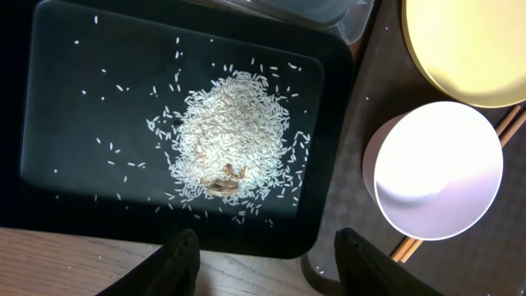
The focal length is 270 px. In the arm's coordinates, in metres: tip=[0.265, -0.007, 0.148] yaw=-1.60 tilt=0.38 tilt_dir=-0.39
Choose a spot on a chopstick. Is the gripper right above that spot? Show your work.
Chopstick: pixel (409, 249)
Spot straight below the gripper: (240, 168)
Gap right in the image ≈ 0.177 m
Gap up in the image ≈ -0.089 m
Image right, in the arm's axes = (cos(yaw), sin(yaw)) = (cos(-1.60), sin(-1.60)) = (-0.029, -1.000)
Image up, in the arm's axes = (-sin(yaw), cos(yaw)) = (1.000, -0.029)
Move = gap right × image right + gap up × image up = 0.177 × (-0.029, -1.000) + (-0.089) × (1.000, -0.029) = (-0.094, -0.174) m
New position = tip + move = (0.265, -0.007) + (-0.094, -0.174) = (0.171, -0.181) m
Distance to move = √((-0.094)² + (-0.174)²) = 0.198 m
Lined up (within 0.02 m)? 0.198 ≥ 0.02, so no
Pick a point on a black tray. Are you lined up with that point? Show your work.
Black tray: pixel (126, 44)
Spot straight below the gripper: (240, 168)
Gap right in the image ≈ -0.095 m
Gap up in the image ≈ 0.104 m
Image right, in the arm's axes = (cos(yaw), sin(yaw)) = (cos(-1.60), sin(-1.60)) = (-0.029, -1.000)
Image up, in the arm's axes = (-sin(yaw), cos(yaw)) = (1.000, -0.029)
Move = gap right × image right + gap up × image up = -0.095 × (-0.029, -1.000) + 0.104 × (1.000, -0.029) = (0.107, 0.092) m
New position = tip + move = (0.265, -0.007) + (0.107, 0.092) = (0.372, 0.085) m
Distance to move = √(0.107² + 0.092²) = 0.141 m
Lined up (within 0.02 m)? 0.141 ≥ 0.02, so no
